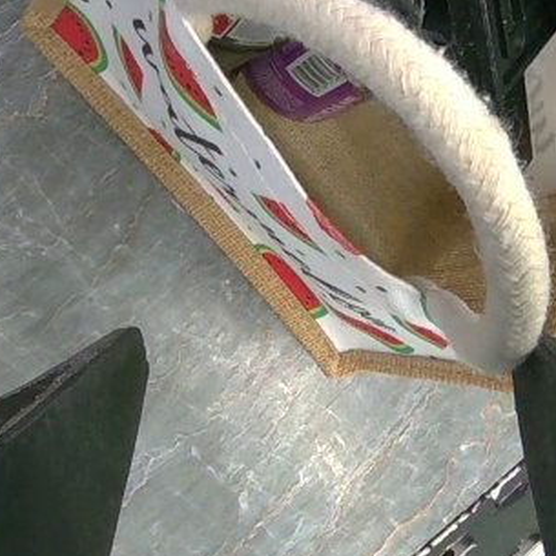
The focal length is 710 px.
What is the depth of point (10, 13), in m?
0.302
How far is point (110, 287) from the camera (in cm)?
31.7
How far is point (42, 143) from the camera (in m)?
0.307
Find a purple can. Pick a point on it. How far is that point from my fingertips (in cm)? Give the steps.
Where the fingertips would meet: at (324, 336), depth ≈ 14.9 cm
Purple can: at (298, 82), depth ≈ 31.4 cm
Ahead = object depth - fingertip depth = 31.4 - 14.9 = 16.5 cm
Right of the fingertips ≈ -1.4 cm
Down from the fingertips ≈ -9.0 cm
Straight-line distance = √(ahead² + right² + down²) = √(16.5² + (-1.4)² + (-9.0)²) = 18.8 cm
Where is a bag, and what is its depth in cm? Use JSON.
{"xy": [314, 223], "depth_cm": 20.5}
